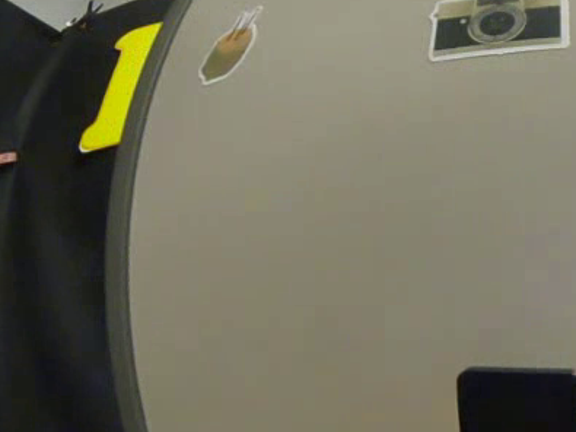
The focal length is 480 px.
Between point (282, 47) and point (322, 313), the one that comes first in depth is point (322, 313).
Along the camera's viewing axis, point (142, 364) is 24.7 centimetres out.
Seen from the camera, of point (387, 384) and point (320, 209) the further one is point (320, 209).
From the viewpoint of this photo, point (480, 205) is 15.7 centimetres away.
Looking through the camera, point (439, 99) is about 17.6 centimetres away.
